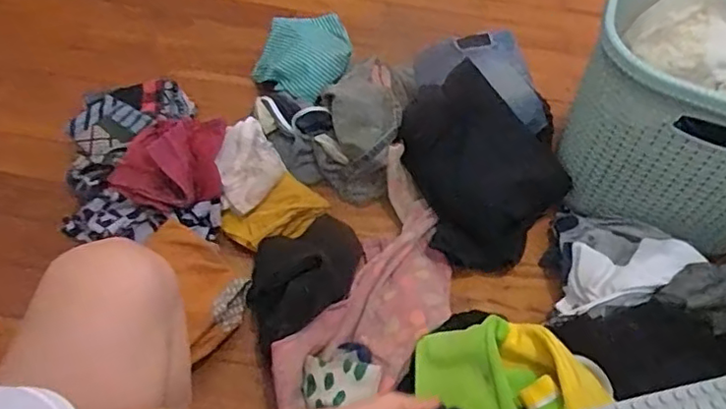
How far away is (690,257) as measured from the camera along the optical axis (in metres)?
0.881

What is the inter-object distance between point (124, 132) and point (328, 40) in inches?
17.14

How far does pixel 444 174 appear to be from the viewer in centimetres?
103.1

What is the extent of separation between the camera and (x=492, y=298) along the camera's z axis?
0.978 metres

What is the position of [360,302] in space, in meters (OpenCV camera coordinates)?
(-0.004, 0.151, 0.906)

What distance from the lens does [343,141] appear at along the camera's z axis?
3.303ft

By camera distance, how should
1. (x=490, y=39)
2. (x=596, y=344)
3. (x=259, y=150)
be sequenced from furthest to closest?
(x=490, y=39), (x=259, y=150), (x=596, y=344)

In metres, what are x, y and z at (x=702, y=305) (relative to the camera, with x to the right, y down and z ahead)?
(0.479, 0.142, 0.825)

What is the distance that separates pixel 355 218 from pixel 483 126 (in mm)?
281

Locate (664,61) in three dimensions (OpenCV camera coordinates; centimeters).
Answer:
(51.9, -24.6, 100.8)

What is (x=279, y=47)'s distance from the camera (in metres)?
1.187

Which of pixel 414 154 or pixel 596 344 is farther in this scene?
pixel 414 154

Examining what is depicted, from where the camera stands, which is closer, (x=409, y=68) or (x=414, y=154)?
(x=414, y=154)

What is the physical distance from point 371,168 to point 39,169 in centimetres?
59.4

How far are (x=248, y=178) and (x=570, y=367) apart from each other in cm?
56.9

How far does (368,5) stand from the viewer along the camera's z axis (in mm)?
1474

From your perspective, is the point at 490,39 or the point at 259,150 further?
the point at 490,39

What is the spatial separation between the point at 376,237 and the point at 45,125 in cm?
65.9

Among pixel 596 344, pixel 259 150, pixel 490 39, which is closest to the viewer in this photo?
pixel 596 344

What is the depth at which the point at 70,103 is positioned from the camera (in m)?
1.117

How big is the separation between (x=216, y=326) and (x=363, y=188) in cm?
36.5

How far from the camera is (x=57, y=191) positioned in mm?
1008

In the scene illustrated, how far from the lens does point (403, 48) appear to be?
1.412 metres
